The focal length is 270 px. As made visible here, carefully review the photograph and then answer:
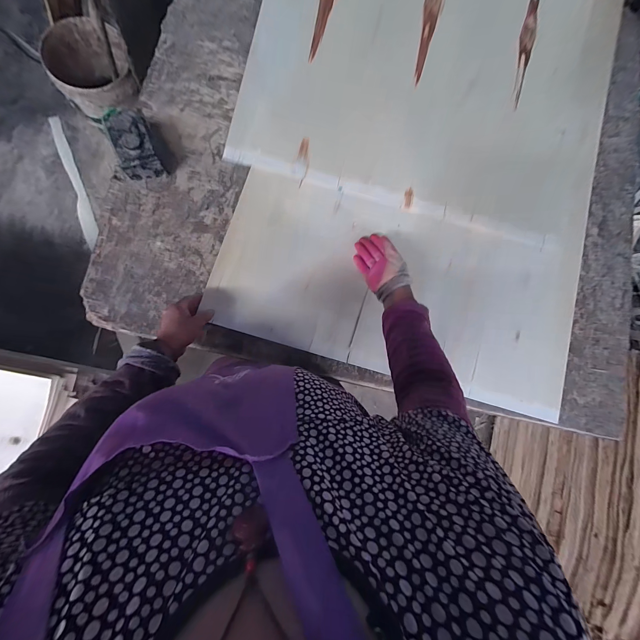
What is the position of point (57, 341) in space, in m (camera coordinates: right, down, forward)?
(-1.272, 0.105, 1.329)

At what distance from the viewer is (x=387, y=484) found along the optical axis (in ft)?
0.687

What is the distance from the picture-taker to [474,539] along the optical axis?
0.169 m

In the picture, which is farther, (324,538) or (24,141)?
(24,141)

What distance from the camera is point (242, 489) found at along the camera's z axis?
0.656ft

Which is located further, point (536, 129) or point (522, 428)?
point (522, 428)

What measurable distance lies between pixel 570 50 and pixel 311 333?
40.24 inches

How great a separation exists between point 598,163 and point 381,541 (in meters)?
1.069

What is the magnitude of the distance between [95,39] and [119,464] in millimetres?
1726

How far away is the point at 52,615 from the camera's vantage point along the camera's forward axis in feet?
0.460

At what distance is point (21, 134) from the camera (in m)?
1.296

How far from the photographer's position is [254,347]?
1.853ft

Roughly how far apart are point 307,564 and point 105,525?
5.17 inches

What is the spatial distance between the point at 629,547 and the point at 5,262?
261.8 centimetres

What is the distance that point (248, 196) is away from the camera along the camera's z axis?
1.919ft

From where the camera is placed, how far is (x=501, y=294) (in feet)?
2.170

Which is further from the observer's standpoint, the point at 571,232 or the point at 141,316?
the point at 571,232

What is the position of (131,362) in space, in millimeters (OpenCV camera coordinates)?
(-258, 59, 377)

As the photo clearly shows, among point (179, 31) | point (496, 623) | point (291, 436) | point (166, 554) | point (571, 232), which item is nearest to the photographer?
point (496, 623)

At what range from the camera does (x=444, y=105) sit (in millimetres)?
676

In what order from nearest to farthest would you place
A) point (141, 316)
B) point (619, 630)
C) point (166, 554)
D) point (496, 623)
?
point (496, 623) < point (166, 554) < point (141, 316) < point (619, 630)

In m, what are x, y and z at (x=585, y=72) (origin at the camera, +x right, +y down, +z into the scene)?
(0.723, -0.674, 0.746)

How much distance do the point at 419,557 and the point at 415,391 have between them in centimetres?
23.6
